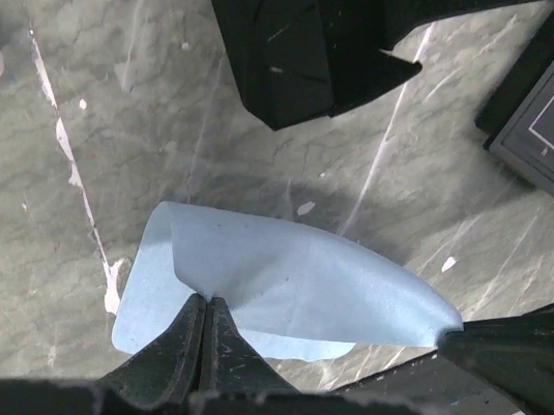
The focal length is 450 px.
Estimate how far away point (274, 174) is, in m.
0.17
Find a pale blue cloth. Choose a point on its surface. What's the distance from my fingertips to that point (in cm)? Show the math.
Where the fingertips would meet: at (209, 303), depth ≈ 14.9 cm
Pale blue cloth: at (318, 295), depth ≈ 16.9 cm
Forward = object depth - fingertip depth = 16.9 - 14.9 = 2.0 cm
Right of the fingertips ≈ 4.0 cm
Down from the fingertips ≈ -0.1 cm
Straight-line distance = sqrt(forward^2 + right^2 + down^2) = sqrt(2.0^2 + 4.0^2 + (-0.1)^2) = 4.5 cm
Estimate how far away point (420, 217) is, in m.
0.22
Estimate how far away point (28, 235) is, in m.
0.15
